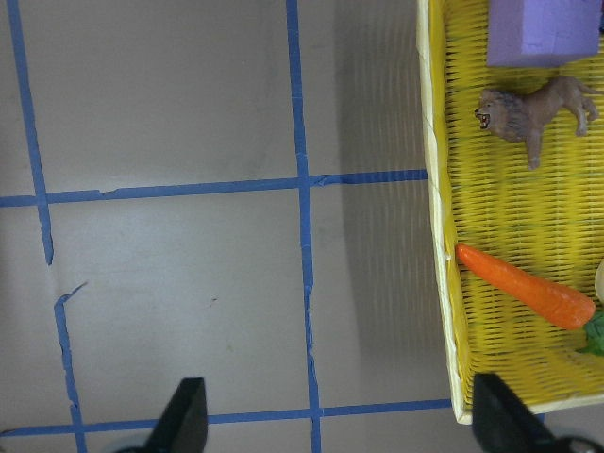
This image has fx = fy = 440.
Input: Of the surface at [438, 83] and the surface at [375, 229], which one is farther from the camera?
1. the surface at [375, 229]
2. the surface at [438, 83]
Output: 1. the surface at [375, 229]
Input: Are the camera and the surface at [245, 184] separated by more than 100 cm?
1. Yes
2. No
Output: 2. No
Input: Could you tell me how far apart the surface at [562, 399] and the surface at [64, 321] really are?
1. 81.0 cm
2. 45.9 cm
Output: 2. 45.9 cm
Input: Estimate the camera's range to the surface at [64, 321].
1. 42.5 cm
2. 91.3 cm
Output: 1. 42.5 cm
Input: How far does the camera sit from the surface at [503, 288]?
1. 67.6 cm
2. 201.9 cm
3. 39.1 cm
4. 116.9 cm
Output: 3. 39.1 cm
Input: The surface at [416, 304] is how far from the camera?
1. 42.9 cm
2. 7.6 cm
3. 13.5 cm
4. 24.1 cm
Output: 1. 42.9 cm
Input: The surface at [562, 399] — depth?
1. 37.2 cm
2. 71.9 cm
3. 19.2 cm
Output: 1. 37.2 cm
